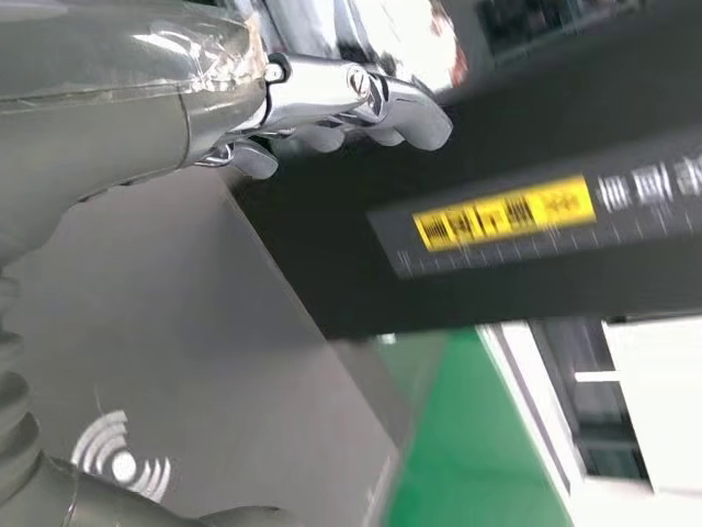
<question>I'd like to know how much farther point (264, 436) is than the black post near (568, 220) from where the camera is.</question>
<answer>8.8 centimeters</answer>
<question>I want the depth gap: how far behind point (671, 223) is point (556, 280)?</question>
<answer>4.0 centimeters</answer>
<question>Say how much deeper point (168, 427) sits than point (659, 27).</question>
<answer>8.0 centimeters</answer>
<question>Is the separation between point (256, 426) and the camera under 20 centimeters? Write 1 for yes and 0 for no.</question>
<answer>0</answer>
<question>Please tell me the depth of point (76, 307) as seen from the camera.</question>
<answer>23.1 centimeters</answer>
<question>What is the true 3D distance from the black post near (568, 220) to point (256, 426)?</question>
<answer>23.6 centimeters</answer>
